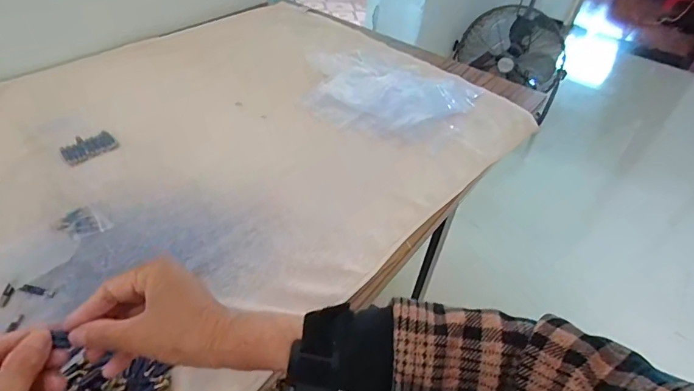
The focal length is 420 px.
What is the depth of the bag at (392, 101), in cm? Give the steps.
Edges: (311, 62), (475, 102)
Physical size ≈ 29.7 cm
Size in the image = √((475 - 311)² + (102 - 62)²) = 169 px
Depth = focal length · physical size / size in the image = 420 · 29.7 / 169 = 73.8 cm
